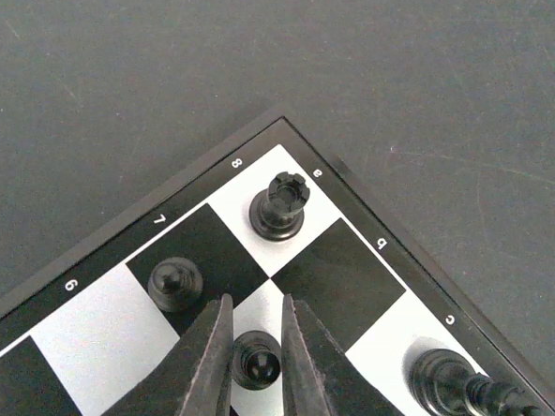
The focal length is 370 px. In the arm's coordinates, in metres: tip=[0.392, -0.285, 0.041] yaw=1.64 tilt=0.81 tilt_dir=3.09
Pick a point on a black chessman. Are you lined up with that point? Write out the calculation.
Black chessman: pixel (277, 215)
Going straight down, the gripper lands at: (253, 321)
Gap right in the picture ≈ 0.005 m
Gap up in the picture ≈ 0.028 m
Picture right, in the arm's axes = (cos(yaw), sin(yaw)) = (cos(1.64), sin(1.64)) = (-0.069, 0.998)
Picture up, in the arm's axes = (-sin(yaw), cos(yaw)) = (-0.998, -0.069)
Move = gap right × picture right + gap up × picture up = 0.005 × (-0.069, 0.998) + 0.028 × (-0.998, -0.069) = (-0.028, 0.003) m
Target = tip + move = (0.392, -0.285) + (-0.028, 0.003) = (0.364, -0.282) m
Length of the move = √((-0.028)² + 0.003²) = 0.028 m
Lined up (within 0.02 m)? 0.028 ≥ 0.02, so no
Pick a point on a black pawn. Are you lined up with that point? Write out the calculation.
Black pawn: pixel (174, 287)
Going straight down, the gripper lands at: (253, 321)
Gap right in the picture ≈ -0.022 m
Gap up in the picture ≈ 0.008 m
Picture right, in the arm's axes = (cos(yaw), sin(yaw)) = (cos(1.64), sin(1.64)) = (-0.069, 0.998)
Picture up, in the arm's axes = (-sin(yaw), cos(yaw)) = (-0.998, -0.069)
Move = gap right × picture right + gap up × picture up = -0.022 × (-0.069, 0.998) + 0.008 × (-0.998, -0.069) = (-0.006, -0.023) m
Target = tip + move = (0.392, -0.285) + (-0.006, -0.023) = (0.386, -0.308) m
Length of the move = √((-0.006)² + (-0.023)²) = 0.024 m
Lined up (within 0.02 m)? 0.024 ≥ 0.02, so no
